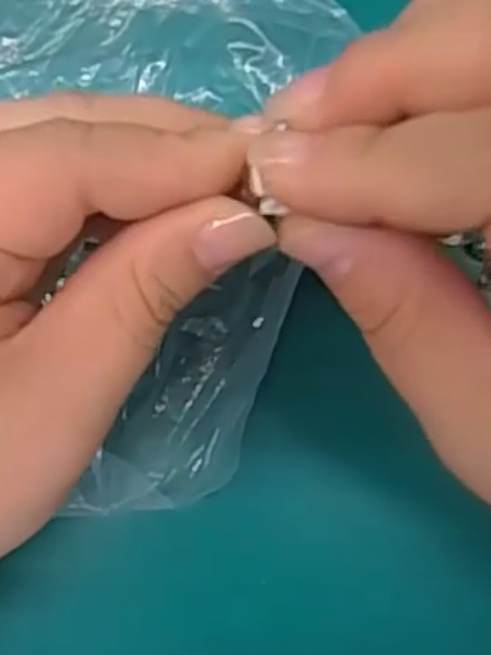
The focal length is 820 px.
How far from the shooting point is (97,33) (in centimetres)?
25.3

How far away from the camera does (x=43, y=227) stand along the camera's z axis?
141 millimetres

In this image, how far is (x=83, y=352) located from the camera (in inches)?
5.89

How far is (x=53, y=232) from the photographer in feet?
0.47

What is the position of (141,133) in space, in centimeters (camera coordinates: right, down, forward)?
(-1.9, -3.3, 14.8)

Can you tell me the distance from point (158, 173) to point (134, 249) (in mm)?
15

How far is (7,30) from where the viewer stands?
24.9 cm

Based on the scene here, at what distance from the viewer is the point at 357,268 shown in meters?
0.16

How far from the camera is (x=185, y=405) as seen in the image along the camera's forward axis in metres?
0.25

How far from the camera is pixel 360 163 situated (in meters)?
0.14

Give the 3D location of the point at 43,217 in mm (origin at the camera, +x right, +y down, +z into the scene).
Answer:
(-35, -18, 140)

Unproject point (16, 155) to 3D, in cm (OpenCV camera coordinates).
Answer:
(-3.9, -2.8, 13.9)

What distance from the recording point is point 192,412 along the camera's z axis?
249 mm

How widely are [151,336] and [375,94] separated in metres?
0.06
